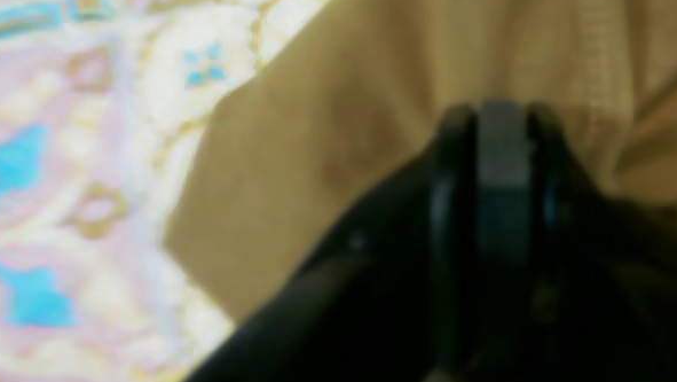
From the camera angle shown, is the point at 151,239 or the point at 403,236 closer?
the point at 403,236

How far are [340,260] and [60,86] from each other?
0.110 metres

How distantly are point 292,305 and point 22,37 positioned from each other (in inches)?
5.02

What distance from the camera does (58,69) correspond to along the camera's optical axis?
16.8cm

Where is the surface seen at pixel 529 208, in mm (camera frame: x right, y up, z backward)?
(28, -3, -88)

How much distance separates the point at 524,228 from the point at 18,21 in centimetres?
14.0

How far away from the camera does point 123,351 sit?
0.150 metres

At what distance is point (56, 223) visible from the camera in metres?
0.160

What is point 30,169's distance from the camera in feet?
0.537

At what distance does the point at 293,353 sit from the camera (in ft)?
0.227

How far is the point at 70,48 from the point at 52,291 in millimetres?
57

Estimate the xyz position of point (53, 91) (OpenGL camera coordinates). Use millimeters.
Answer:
(-64, 23, -167)

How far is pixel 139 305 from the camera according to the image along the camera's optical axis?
15.1 cm

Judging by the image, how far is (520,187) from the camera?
0.088 meters

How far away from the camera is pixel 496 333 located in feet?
0.308

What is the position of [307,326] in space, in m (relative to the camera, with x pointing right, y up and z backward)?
(-0.003, -0.015, -0.072)

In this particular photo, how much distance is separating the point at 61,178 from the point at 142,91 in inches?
1.04

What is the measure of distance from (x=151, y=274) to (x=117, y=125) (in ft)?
0.119

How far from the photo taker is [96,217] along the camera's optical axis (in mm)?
158
